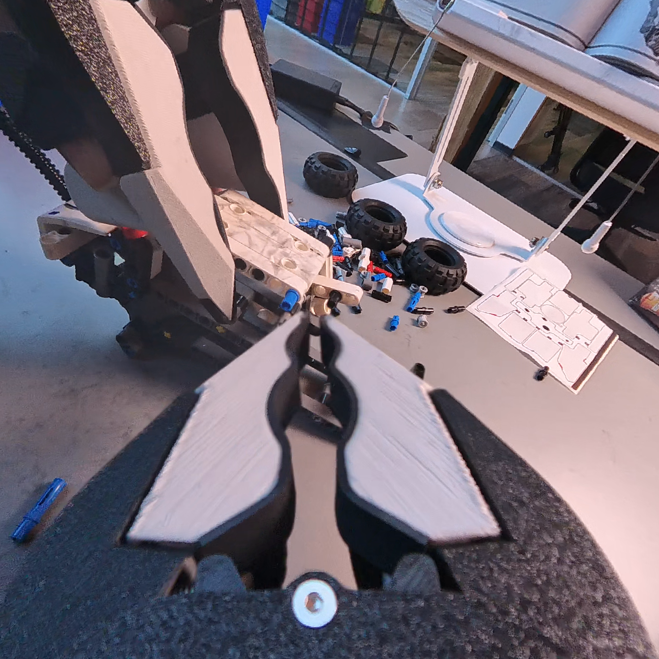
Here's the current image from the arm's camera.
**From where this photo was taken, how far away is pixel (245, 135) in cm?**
~16.8 cm

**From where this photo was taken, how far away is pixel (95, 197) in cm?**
~14.4 cm

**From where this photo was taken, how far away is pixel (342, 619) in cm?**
~4.8 cm

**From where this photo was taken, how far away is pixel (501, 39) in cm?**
~29.5 cm

